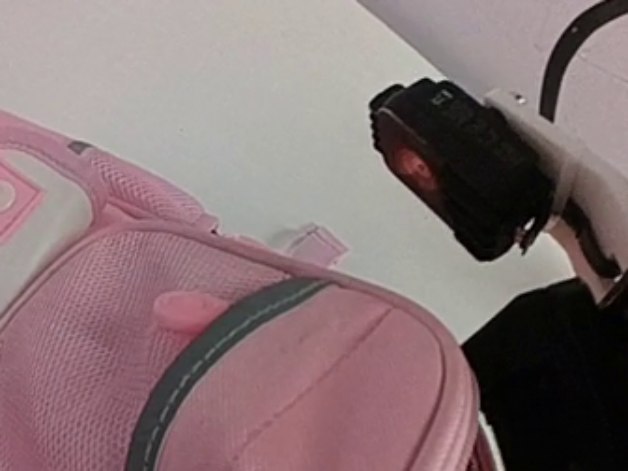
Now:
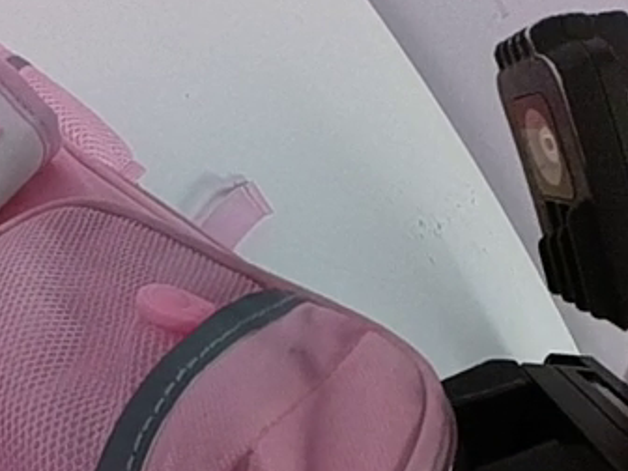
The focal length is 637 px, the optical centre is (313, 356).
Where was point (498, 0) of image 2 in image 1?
out of view
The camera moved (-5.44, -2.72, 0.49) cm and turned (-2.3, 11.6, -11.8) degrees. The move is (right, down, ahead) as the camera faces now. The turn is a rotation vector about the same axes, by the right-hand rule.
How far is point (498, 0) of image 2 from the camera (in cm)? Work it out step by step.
Match in image 1: out of view, so can't triangulate
Depth ≈ 54.8 cm
